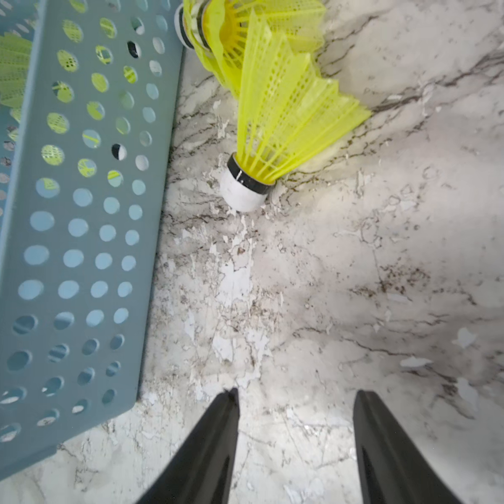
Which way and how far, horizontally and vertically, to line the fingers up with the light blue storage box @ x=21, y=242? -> Left 11.5 cm / up 3.6 cm
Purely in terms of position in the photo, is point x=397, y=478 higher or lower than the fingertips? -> Lower
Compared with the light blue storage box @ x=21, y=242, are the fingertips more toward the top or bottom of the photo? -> Bottom
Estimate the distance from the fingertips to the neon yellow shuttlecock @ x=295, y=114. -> 10.3 cm
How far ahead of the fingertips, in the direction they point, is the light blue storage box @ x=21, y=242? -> 4.6 cm
